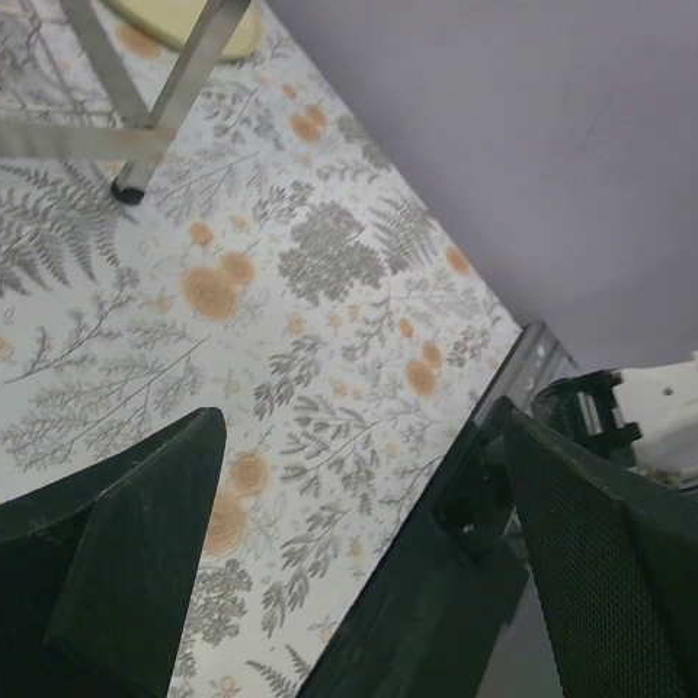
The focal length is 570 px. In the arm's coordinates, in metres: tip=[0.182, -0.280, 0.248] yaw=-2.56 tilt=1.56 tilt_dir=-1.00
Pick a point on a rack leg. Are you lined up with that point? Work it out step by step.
Rack leg: at (191, 79)
Where the gripper would land, going straight down: (78, 605)
Gap right in the image ≈ -0.060 m (measured in the arm's xy plane; from this camera angle, the point appears right of the landing spot)
Gap up in the image ≈ 0.269 m
Image right, in the arm's axes = (cos(yaw), sin(yaw)) = (cos(-2.56), sin(-2.56)) = (-0.836, -0.549)
Image up, in the arm's axes = (-sin(yaw), cos(yaw)) = (0.549, -0.836)
Move = gap right × image right + gap up × image up = -0.060 × (-0.836, -0.549) + 0.269 × (0.549, -0.836) = (0.198, -0.192) m
Target = tip + move = (0.182, -0.280) + (0.198, -0.192) = (0.380, -0.472) m
Length of the move = √(0.198² + (-0.192)²) = 0.276 m
Lined up (within 0.02 m)? 0.276 ≥ 0.02, so no
